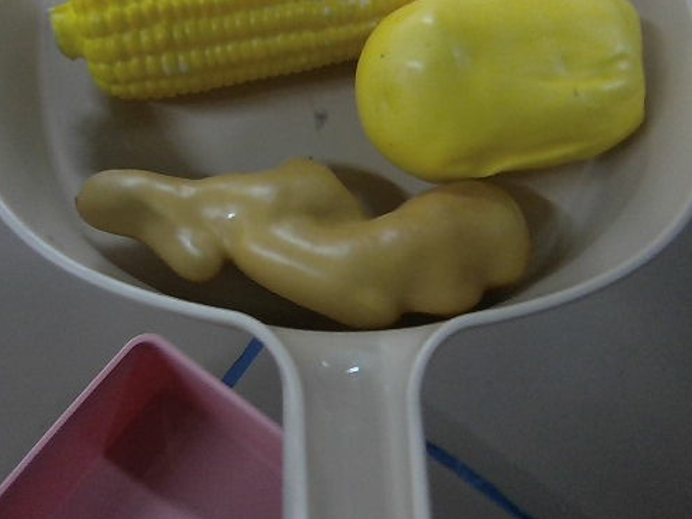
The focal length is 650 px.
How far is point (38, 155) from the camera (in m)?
0.193
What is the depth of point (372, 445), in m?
0.127
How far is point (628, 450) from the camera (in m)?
0.471
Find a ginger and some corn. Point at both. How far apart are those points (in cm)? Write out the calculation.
Ginger: pixel (297, 232), depth ~ 16.2 cm
Corn: pixel (197, 7), depth ~ 18.5 cm
Gap across the image ~ 7.0 cm
Depth gap = 18.5 - 16.2 = 2.3 cm
Straight-line distance = sqrt(gap across the image**2 + depth gap**2) = sqrt(7.0**2 + 2.3**2) = 7.4 cm
